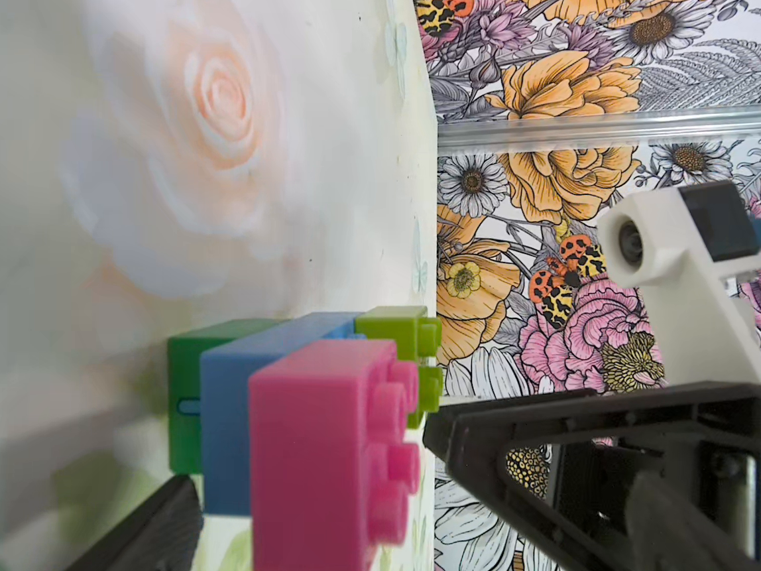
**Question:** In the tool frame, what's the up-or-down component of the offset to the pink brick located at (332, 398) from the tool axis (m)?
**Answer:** 0.03 meters up in the wrist view.

